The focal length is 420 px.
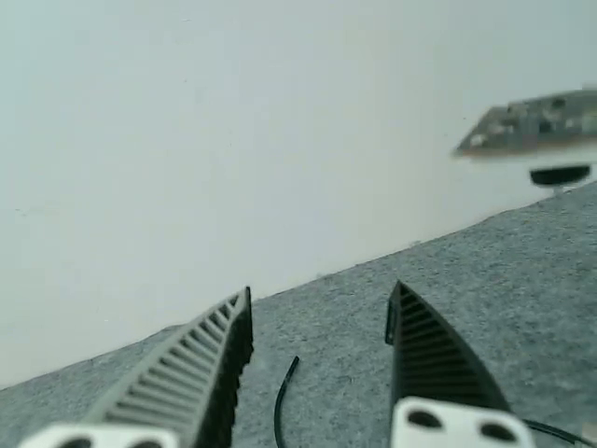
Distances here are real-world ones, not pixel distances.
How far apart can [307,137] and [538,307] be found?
27.0 centimetres

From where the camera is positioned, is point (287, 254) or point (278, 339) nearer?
point (278, 339)

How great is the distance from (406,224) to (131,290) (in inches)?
12.76

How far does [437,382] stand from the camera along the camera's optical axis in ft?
0.283

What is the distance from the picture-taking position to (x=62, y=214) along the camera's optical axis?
434mm

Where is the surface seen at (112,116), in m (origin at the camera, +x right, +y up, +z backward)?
(-0.182, 0.107, -0.417)

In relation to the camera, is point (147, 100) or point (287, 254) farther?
point (287, 254)

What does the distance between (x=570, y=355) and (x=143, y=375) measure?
30.5 centimetres

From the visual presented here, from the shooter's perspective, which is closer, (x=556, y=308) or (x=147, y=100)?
(x=556, y=308)

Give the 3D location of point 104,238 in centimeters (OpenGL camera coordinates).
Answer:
(-20.5, -1.4, -44.8)

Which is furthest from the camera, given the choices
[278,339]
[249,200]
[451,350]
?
[249,200]

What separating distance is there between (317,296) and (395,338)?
14.27 inches

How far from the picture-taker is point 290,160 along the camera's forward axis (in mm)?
459

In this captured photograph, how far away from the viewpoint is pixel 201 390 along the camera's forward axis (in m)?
0.084

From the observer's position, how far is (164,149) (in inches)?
17.09

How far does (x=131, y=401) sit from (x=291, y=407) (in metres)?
0.265

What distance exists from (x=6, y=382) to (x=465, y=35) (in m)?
0.632

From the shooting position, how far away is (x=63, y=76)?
400mm

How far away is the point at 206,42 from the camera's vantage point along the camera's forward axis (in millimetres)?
414

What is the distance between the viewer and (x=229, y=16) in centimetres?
41.1

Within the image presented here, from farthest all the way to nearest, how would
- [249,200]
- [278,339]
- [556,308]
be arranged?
[249,200], [278,339], [556,308]

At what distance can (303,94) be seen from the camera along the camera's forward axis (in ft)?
1.451

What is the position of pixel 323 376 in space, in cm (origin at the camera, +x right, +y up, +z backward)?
(2.2, -12.3, -34.2)
